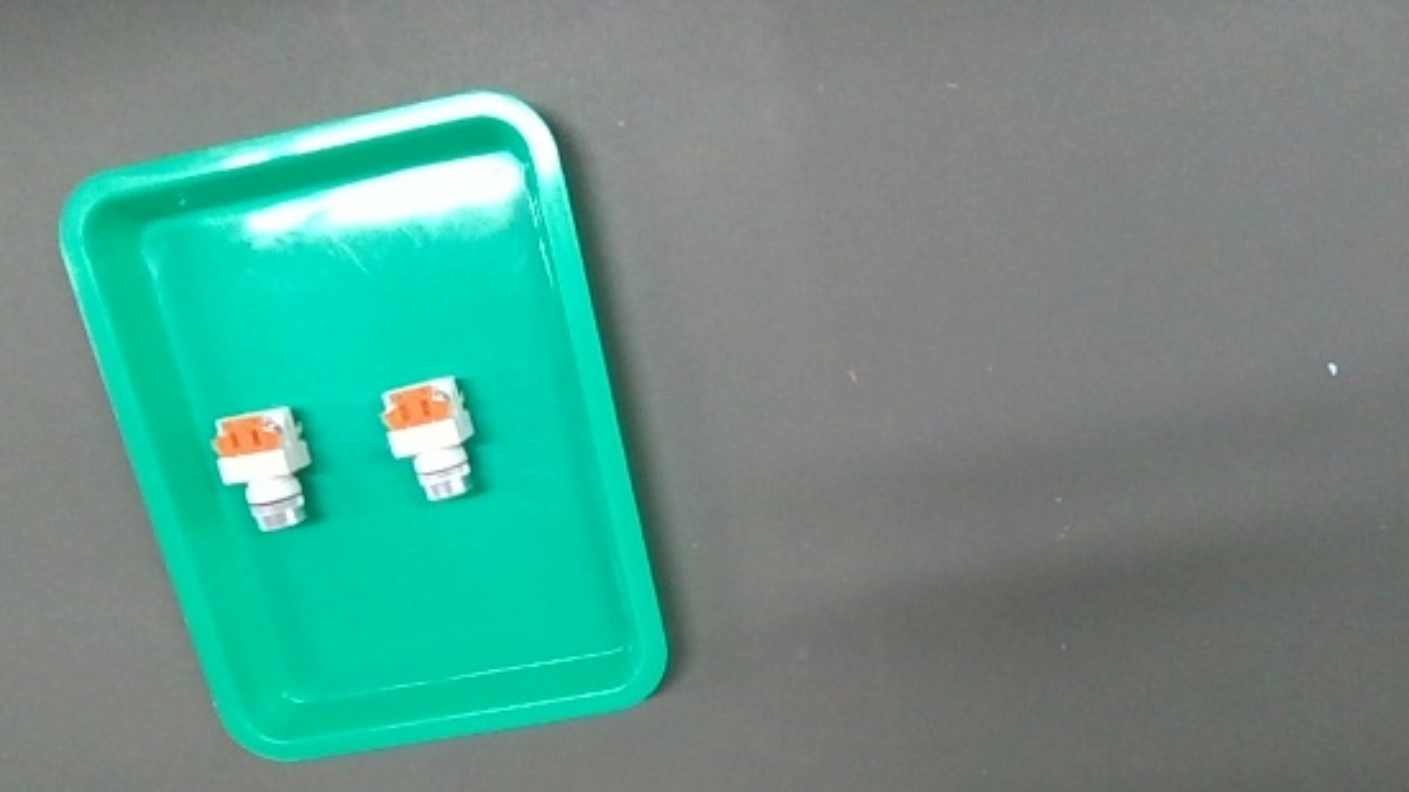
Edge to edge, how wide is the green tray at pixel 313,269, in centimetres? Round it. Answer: I'd estimate 26 cm.
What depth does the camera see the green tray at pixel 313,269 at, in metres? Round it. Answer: Its depth is about 0.53 m.
